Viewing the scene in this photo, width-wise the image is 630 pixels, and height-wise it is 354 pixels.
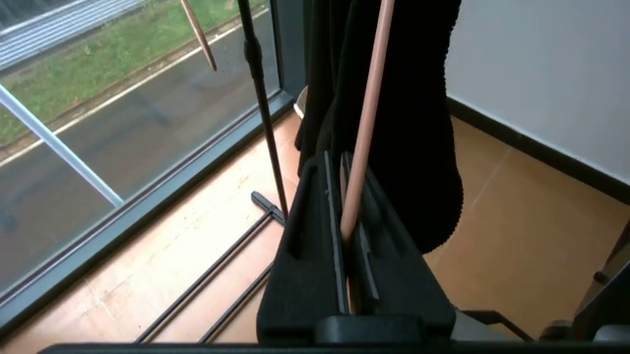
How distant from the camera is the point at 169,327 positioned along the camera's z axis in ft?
3.542

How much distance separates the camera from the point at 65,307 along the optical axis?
1.121 m

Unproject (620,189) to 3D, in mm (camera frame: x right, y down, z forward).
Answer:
(1284, 47, 1313)

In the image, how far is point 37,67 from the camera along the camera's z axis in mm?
805

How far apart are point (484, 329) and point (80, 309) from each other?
1305 mm

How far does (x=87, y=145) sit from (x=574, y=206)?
1879 millimetres

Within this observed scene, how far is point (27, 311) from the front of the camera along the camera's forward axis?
108.7 cm

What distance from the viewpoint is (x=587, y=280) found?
1.156 metres

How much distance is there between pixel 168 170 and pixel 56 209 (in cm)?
41.5

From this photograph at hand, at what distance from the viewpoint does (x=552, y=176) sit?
1418 millimetres

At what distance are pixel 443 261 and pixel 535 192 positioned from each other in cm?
56.1

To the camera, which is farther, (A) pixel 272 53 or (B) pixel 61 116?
(A) pixel 272 53

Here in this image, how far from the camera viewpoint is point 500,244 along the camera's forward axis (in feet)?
4.069

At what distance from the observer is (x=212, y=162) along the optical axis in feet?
4.687

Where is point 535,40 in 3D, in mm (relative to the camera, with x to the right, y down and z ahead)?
(856, -525, 1206)

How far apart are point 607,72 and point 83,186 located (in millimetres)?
1892

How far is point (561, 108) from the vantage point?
1.300 meters

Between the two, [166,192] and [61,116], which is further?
[166,192]

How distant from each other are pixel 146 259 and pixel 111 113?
1.825 ft

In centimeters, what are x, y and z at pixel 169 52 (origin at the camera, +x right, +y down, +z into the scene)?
(-47.5, -42.0, 106.3)
